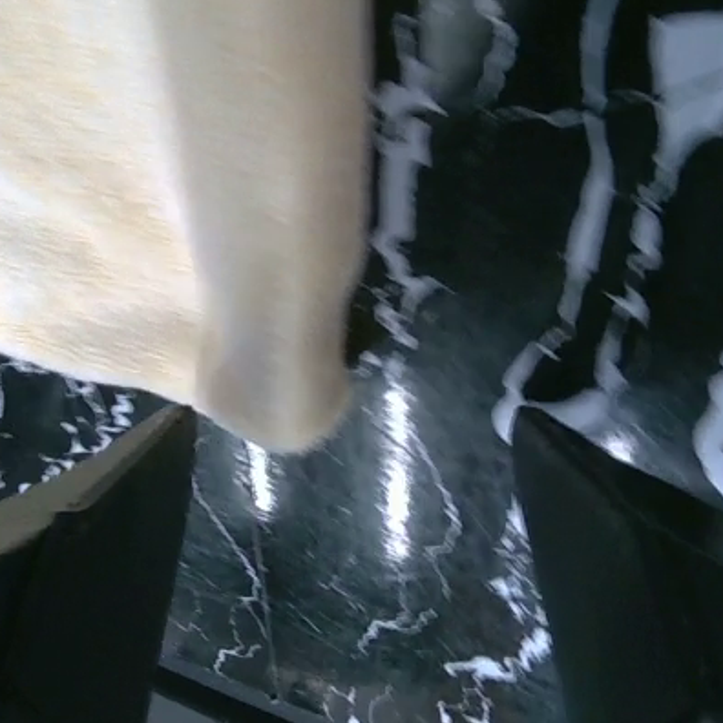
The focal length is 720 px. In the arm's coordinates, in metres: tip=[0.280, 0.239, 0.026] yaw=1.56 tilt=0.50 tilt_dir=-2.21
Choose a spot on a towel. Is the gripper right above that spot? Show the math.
Towel: at (66, 106)
Going straight down, the gripper lands at: (383, 375)
Gap right in the picture ~ -0.058 m
Gap up in the picture ~ 0.059 m
Picture right, in the arm's axes = (cos(yaw), sin(yaw)) = (cos(1.56), sin(1.56)) = (0.011, 1.000)
Picture up, in the arm's axes = (-sin(yaw), cos(yaw)) = (-1.000, 0.011)
Move = gap right * picture right + gap up * picture up = -0.058 * (0.011, 1.000) + 0.059 * (-1.000, 0.011) = (-0.060, -0.057) m
Target = tip + move = (0.280, 0.239) + (-0.060, -0.057) = (0.220, 0.182) m
Length of the move = sqrt((-0.060)**2 + (-0.057)**2) = 0.083 m
Lined up (within 0.02 m)? 0.083 >= 0.02, so no
